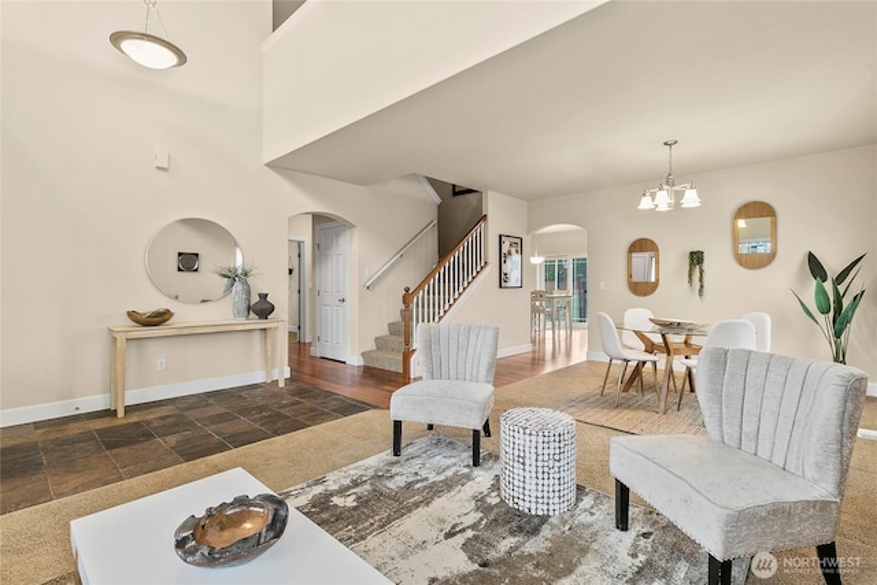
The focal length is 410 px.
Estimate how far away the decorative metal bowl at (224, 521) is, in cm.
128.0
